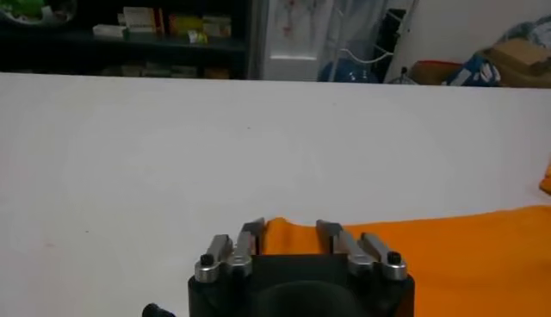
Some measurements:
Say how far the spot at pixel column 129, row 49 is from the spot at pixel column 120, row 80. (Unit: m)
A string stretched from the spot at pixel column 129, row 49 to the spot at pixel column 120, row 80 would measure 1.200 metres.
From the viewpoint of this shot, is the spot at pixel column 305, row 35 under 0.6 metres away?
no
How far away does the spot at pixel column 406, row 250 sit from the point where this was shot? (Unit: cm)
The estimated depth of the spot at pixel column 406, row 250 from the camera is 22.7 centimetres.
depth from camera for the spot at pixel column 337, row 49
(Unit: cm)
The distance from the camera to the spot at pixel column 337, row 49 is 175.3 centimetres.
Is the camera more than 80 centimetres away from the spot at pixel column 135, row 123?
no
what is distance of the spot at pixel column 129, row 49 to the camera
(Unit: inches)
The depth of the spot at pixel column 129, row 49 is 54.0 inches.
